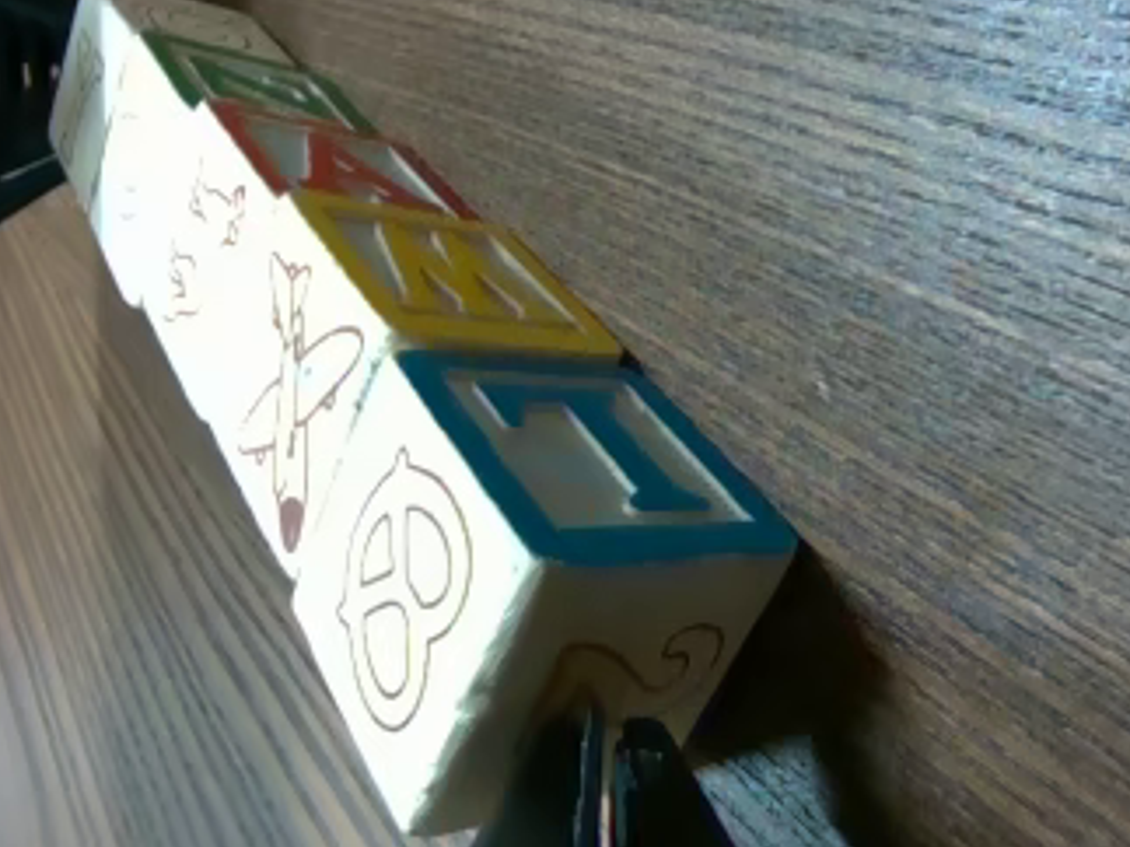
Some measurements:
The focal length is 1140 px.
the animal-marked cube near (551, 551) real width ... 1.7 inches
